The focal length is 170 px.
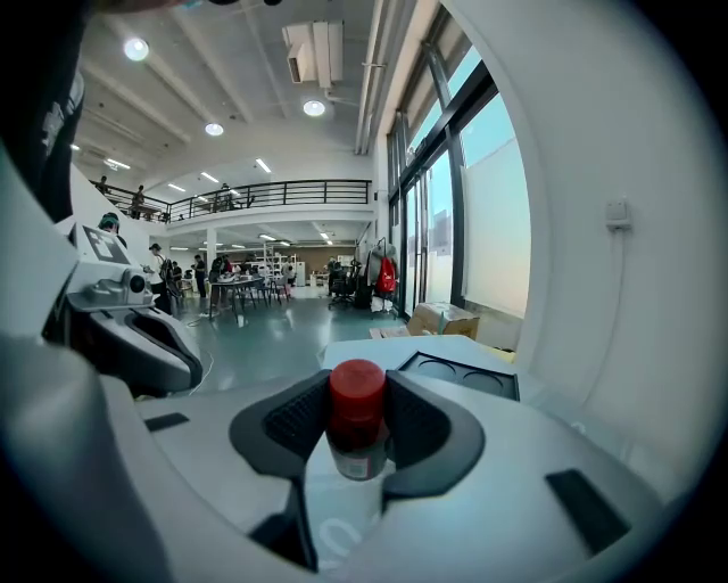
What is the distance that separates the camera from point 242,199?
14.515ft

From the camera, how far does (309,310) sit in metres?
3.704

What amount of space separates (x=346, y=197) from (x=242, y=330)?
13.964 feet

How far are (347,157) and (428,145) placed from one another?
3735mm

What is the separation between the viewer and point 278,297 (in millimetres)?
4291

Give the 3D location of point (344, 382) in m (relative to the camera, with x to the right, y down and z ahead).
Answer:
(-0.010, 0.051, 0.086)

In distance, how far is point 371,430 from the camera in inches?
3.27

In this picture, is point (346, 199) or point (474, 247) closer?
point (474, 247)

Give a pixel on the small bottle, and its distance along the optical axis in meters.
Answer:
(355, 419), 0.080 meters

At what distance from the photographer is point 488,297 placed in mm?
1223

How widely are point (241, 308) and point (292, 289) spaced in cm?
161.7

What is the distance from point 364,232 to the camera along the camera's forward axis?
16.817 feet

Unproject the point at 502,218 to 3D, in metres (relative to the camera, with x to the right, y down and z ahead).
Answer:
(1.038, -0.522, 1.018)

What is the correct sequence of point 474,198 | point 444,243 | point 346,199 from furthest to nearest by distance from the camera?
point 346,199 → point 444,243 → point 474,198

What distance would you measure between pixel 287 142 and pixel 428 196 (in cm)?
482.1

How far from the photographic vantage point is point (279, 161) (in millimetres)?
4205

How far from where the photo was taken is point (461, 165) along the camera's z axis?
1.364 metres

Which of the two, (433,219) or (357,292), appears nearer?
(433,219)
